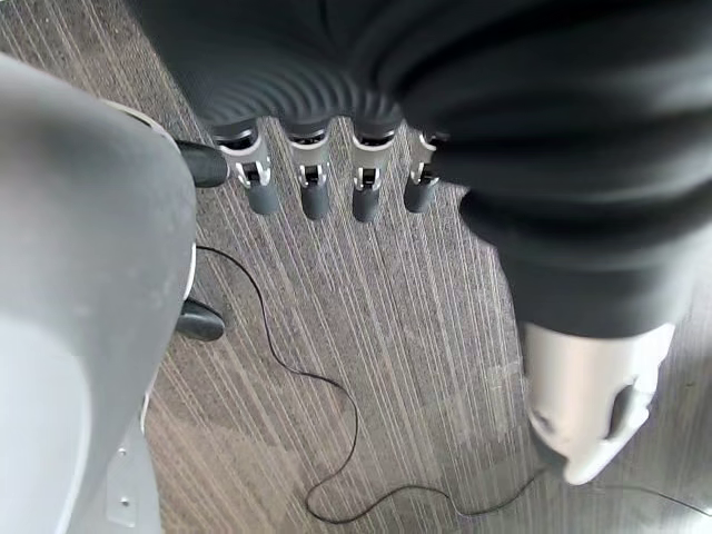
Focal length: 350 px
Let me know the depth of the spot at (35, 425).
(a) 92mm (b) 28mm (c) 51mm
(a) 92mm

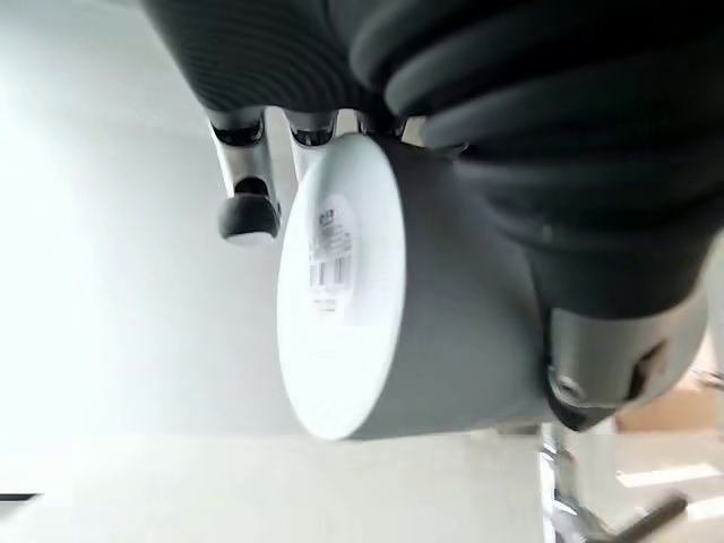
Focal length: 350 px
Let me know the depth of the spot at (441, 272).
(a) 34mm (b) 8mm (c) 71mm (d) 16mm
(c) 71mm

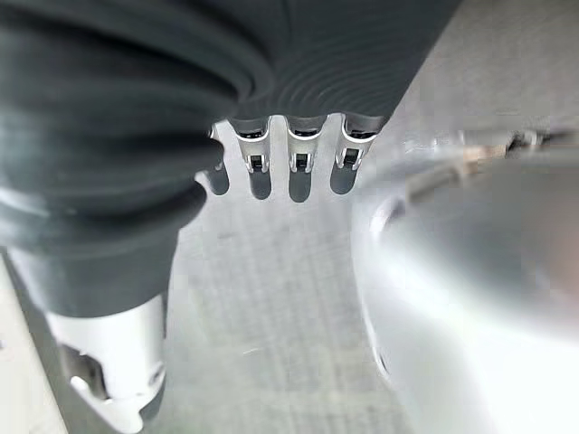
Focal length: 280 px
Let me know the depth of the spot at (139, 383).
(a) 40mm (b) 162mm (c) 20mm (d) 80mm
(d) 80mm

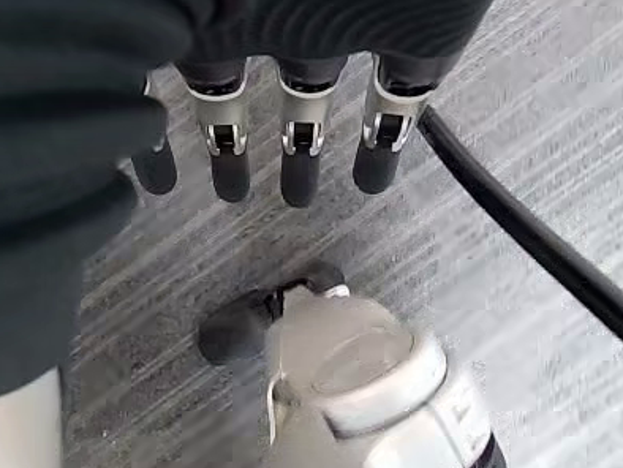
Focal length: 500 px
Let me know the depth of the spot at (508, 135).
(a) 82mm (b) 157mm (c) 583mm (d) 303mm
(c) 583mm

